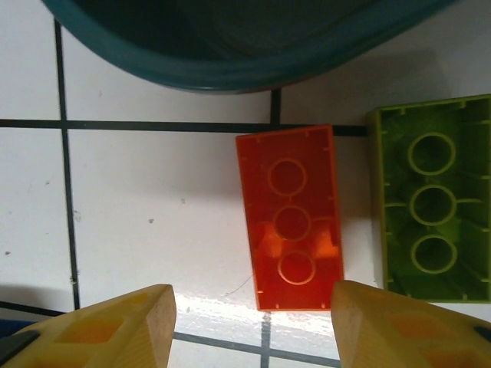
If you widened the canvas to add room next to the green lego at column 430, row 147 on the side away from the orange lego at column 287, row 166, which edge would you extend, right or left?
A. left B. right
B
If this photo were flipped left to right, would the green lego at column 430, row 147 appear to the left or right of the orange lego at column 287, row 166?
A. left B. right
A
